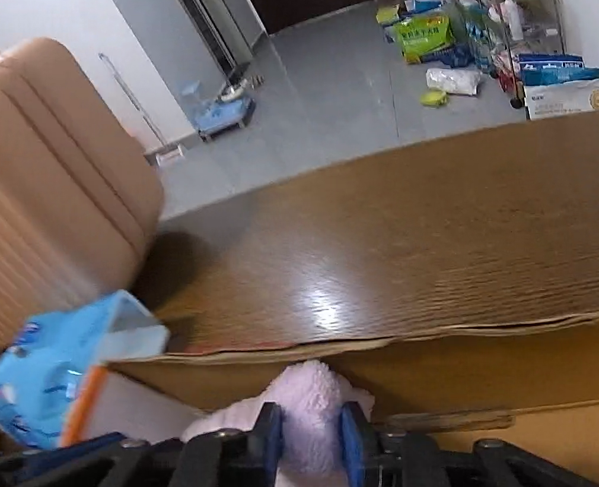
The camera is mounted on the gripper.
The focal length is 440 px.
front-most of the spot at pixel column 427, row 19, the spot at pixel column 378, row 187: The spot at pixel column 378, row 187
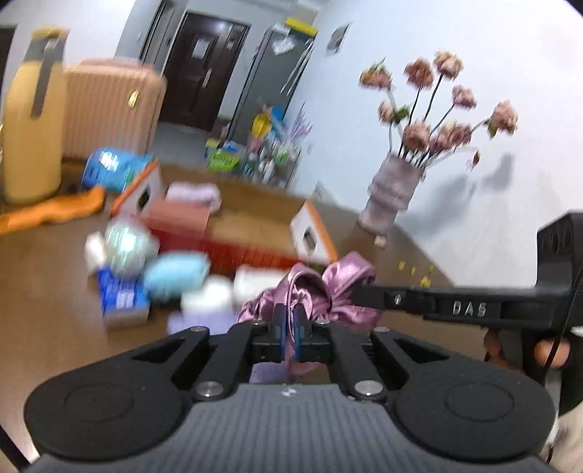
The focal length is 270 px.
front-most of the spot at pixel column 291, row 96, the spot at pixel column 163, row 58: The spot at pixel column 291, row 96
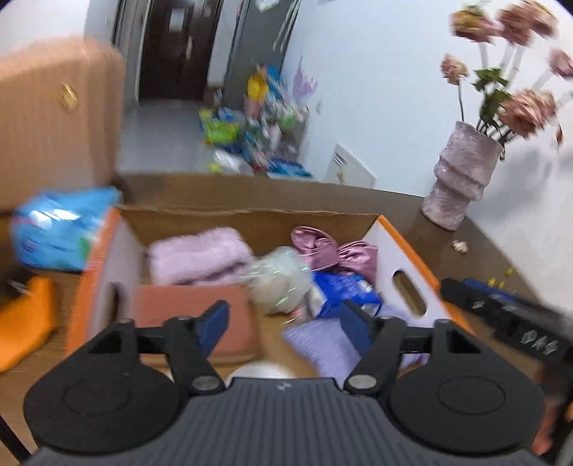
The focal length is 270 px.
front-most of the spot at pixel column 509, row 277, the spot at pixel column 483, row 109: The spot at pixel column 483, row 109
